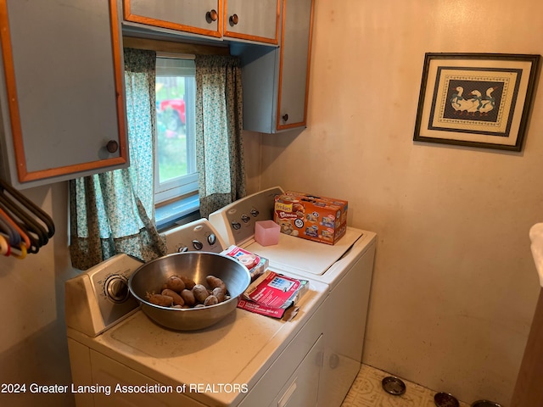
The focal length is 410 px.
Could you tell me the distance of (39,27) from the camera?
92 centimetres

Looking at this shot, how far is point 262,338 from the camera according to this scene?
4.17ft

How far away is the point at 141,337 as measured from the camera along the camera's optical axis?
1257 mm

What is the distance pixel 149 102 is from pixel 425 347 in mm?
1837

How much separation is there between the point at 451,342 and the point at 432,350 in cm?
12

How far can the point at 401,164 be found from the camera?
2020 millimetres

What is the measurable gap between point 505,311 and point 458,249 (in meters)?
0.36

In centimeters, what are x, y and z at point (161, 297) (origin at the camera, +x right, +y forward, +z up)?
(-34, 128, -29)

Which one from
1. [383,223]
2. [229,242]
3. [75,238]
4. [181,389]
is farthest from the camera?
[383,223]

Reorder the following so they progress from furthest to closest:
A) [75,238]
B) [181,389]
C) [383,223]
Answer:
[383,223] → [75,238] → [181,389]

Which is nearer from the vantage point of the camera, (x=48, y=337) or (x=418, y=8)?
(x=48, y=337)

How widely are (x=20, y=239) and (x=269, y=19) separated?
4.15 ft

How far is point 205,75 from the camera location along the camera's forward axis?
5.97ft

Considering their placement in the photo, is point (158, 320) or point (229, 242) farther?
point (229, 242)

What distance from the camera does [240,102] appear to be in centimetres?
197

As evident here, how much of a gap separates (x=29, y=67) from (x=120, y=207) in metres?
0.63

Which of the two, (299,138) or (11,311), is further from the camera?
(299,138)

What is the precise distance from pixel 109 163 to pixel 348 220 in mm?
1417

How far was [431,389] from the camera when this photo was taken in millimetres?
2248

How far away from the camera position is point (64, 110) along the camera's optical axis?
3.31ft

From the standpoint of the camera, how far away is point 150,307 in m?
1.22

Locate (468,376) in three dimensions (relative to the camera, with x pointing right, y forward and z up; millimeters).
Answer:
(1015, 2135, -888)

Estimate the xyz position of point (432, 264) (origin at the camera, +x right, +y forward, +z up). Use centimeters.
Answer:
(80, 208, -31)
